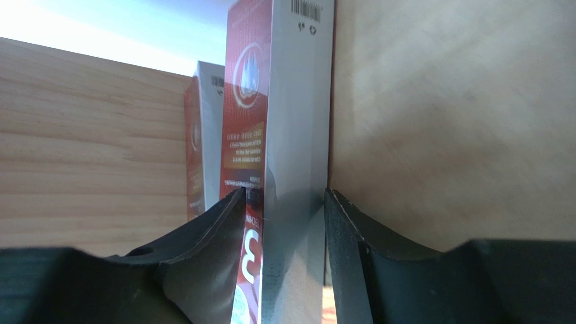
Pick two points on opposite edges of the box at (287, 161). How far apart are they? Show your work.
Actual size ≈ 6.1 cm
Opposite edges: (221, 159), (327, 163)
Size in the image = √((327 - 221)² + (163 - 159)²) = 106 px
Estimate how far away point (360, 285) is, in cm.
7.2
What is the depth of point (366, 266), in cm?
6.7
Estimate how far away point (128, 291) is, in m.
0.05
